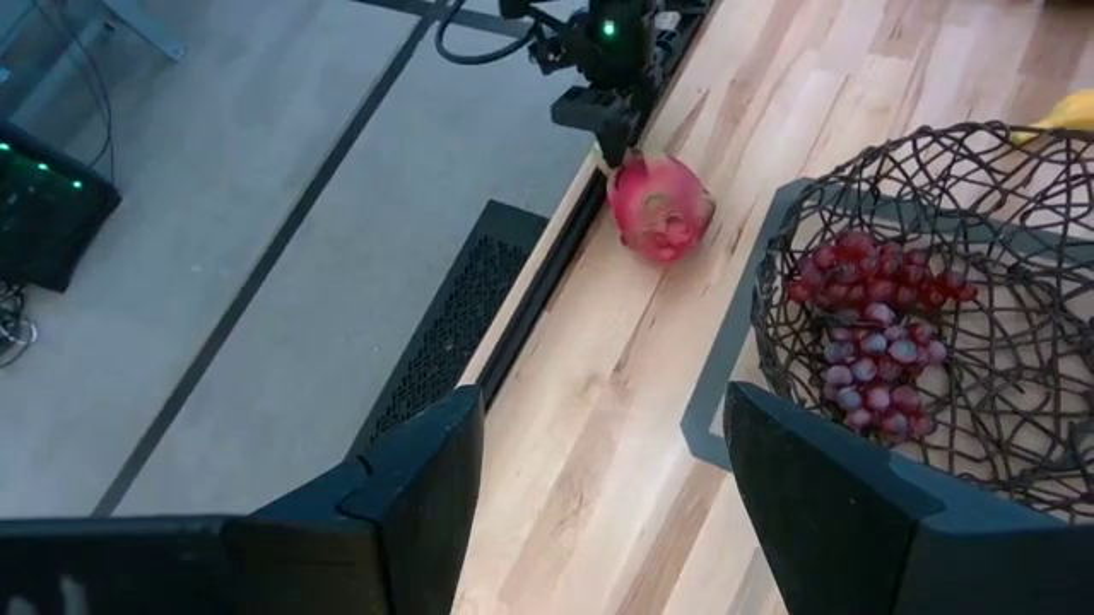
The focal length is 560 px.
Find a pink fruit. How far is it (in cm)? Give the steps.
Position in the image: (658, 199)
Endpoints: (619, 169), (695, 245)
Apparent span = sqrt((695 - 619)^2 + (245 - 169)^2) = 107 px
Physical span: about 10.2 cm
Distance from the camera = focal length * physical span / apparent span = 560 * 10.2 / 107 = 53.4 cm
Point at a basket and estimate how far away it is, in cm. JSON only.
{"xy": [970, 197], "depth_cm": 50.3}
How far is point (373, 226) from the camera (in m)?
1.855
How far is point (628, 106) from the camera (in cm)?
49.4
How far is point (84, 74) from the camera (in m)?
2.492
